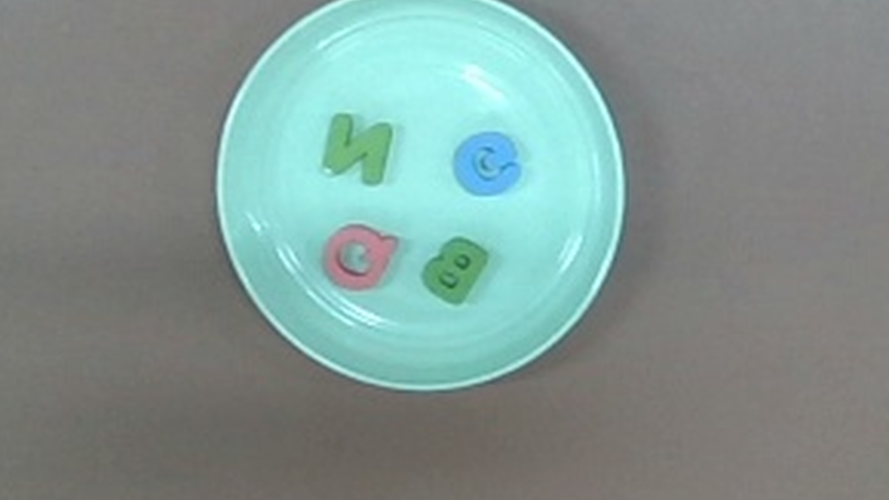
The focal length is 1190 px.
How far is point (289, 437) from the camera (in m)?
0.625
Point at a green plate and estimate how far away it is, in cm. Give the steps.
Position in the image: (418, 151)
Opposite edges: (219, 187), (623, 187)
Apparent span = 623 − 219 = 404 px
True span ≈ 19.8 cm
Depth = focal length × true span ÷ apparent span = 1190 × 19.8 ÷ 404 = 58.3 cm
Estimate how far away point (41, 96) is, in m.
0.602
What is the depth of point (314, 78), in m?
0.589
